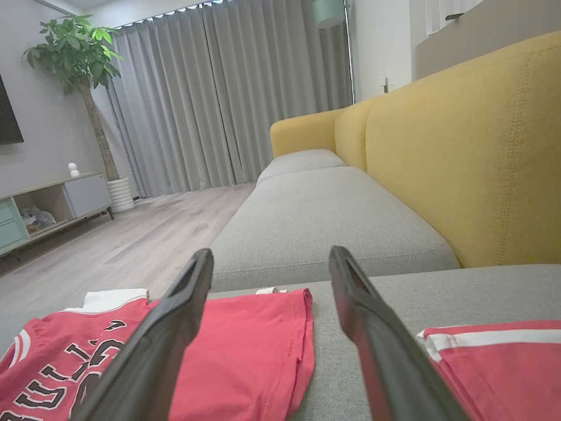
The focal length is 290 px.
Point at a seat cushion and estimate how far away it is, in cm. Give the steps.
Position in the image: (310, 211)
Edge pixels: (219, 234), (417, 215)
Apparent span = sqrt((417 - 219)^2 + (234 - 215)^2) = 199 px
True span: about 50.1 cm
Depth = focal length * true span / apparent span = 290 * 50.1 / 199 = 73.0 cm
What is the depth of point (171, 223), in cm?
240.7
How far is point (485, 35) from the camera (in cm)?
90.0
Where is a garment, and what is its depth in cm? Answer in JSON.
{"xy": [247, 364], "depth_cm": 25.6}
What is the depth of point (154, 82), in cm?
348.2
